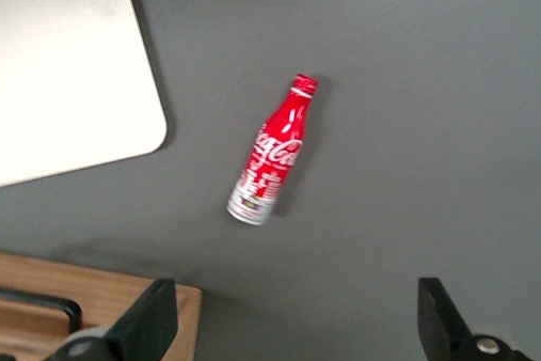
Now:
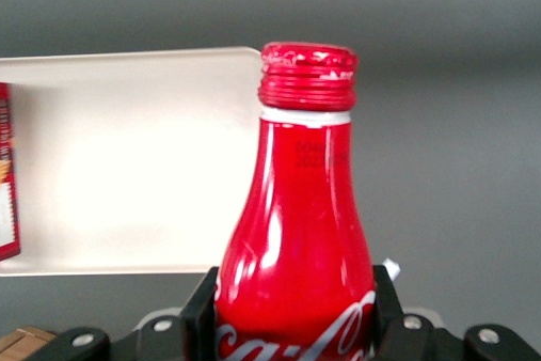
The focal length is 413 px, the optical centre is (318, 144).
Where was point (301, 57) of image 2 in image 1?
moved
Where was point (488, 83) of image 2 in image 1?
out of view
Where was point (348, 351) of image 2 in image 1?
moved
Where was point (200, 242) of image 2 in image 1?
[91, 136]
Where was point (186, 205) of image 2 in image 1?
[69, 103]
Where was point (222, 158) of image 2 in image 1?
[91, 50]
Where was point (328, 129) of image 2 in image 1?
moved
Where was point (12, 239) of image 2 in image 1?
out of view
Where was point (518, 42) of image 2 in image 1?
out of view
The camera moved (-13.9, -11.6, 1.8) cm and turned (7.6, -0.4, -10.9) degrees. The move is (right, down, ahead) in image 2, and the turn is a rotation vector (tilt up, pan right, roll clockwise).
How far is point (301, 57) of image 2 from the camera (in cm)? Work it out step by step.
Same point in image 1: it moved, so can't triangulate
Estimated depth ≈ 10.4 cm
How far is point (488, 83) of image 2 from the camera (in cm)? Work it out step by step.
Same point in image 1: out of view, so can't triangulate
Estimated depth ≈ 49.3 cm
